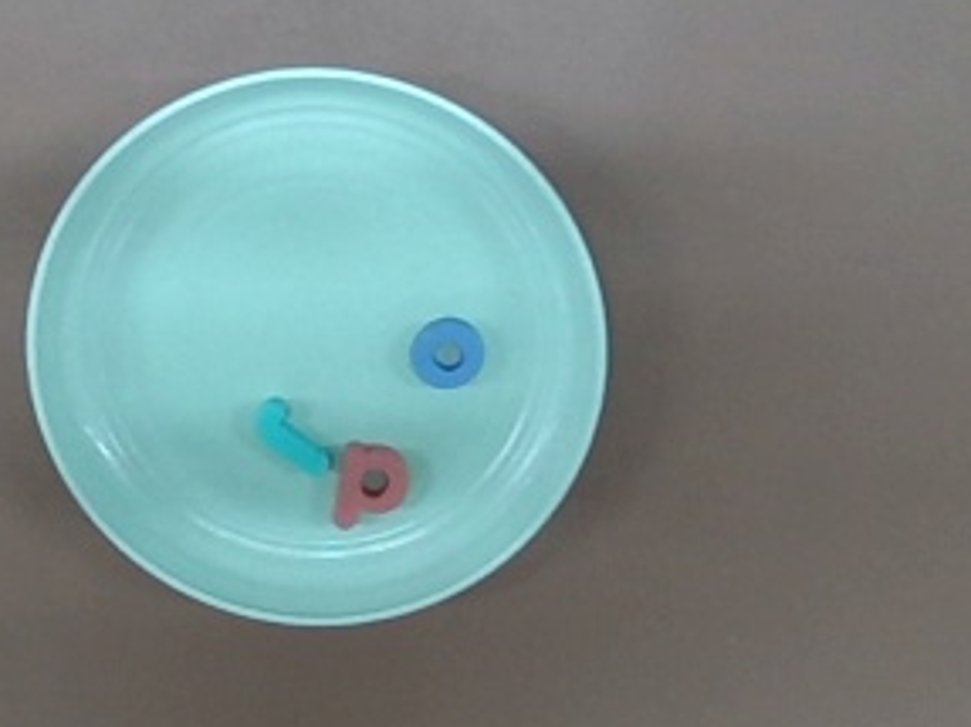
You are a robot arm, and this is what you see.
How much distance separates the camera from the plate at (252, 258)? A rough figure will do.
46 cm
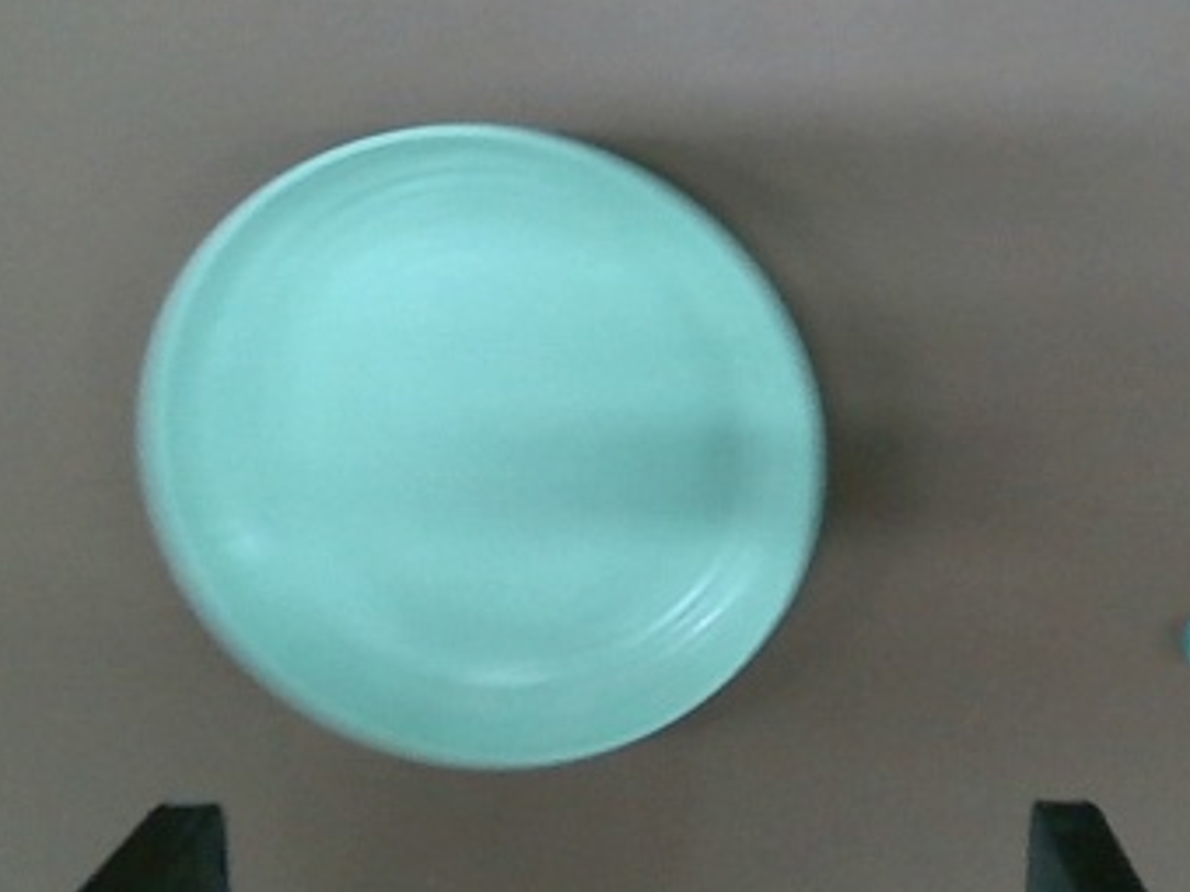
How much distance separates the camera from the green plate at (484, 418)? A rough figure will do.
42 cm
